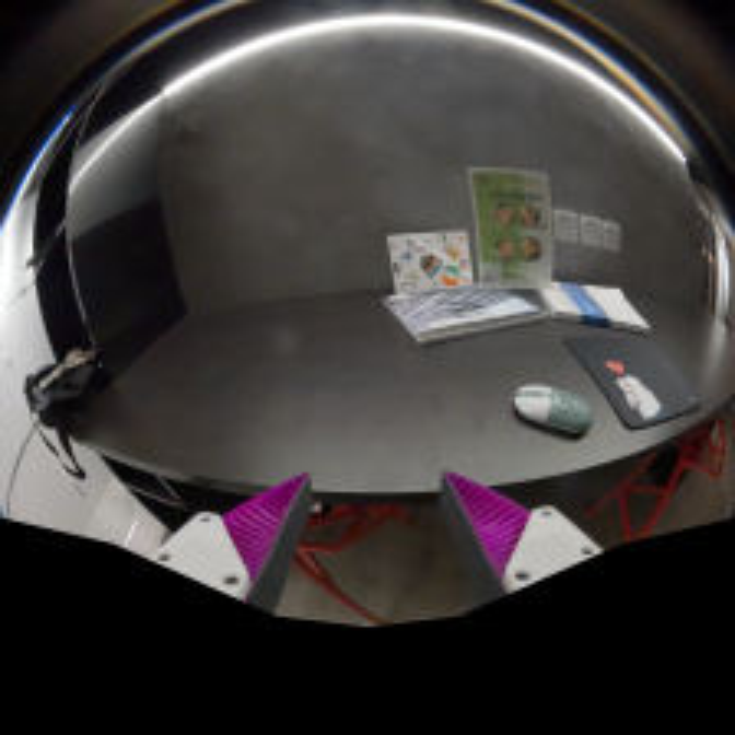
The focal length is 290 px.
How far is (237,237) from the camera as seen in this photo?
705mm

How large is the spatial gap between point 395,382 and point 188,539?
1.129ft

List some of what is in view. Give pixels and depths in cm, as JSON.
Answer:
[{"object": "dark round table", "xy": [296, 388], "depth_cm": 40.9}, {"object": "grey-green computer mouse", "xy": [552, 408], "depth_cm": 27.8}]

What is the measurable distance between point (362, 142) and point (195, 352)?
2.131 feet

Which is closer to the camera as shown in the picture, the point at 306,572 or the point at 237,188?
the point at 306,572

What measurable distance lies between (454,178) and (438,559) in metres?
1.36

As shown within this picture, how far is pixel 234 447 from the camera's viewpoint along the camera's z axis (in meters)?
0.32

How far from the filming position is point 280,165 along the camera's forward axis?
0.59 m

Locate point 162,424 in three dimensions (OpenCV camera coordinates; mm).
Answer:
(-324, 92, 359)

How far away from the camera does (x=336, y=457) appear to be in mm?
294

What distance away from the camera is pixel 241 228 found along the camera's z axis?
689 millimetres

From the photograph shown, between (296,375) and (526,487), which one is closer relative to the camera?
(526,487)

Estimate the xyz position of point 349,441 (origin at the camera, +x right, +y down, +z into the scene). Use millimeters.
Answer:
(-21, 83, 313)

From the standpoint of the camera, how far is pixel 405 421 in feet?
1.08

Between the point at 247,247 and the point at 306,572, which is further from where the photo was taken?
the point at 247,247

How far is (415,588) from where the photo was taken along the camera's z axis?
0.89 metres

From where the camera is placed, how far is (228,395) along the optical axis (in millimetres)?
413

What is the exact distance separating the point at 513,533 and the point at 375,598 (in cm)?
117.5
